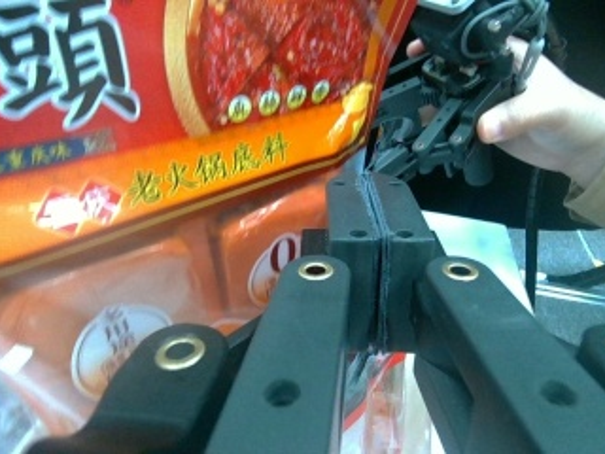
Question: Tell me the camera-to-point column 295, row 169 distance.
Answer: Approximately 165 millimetres.

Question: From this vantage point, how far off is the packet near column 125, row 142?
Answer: Close to 126 millimetres.

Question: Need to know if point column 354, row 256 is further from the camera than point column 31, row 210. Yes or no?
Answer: No

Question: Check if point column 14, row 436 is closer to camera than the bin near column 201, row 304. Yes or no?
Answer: I can't find the bin in this picture.

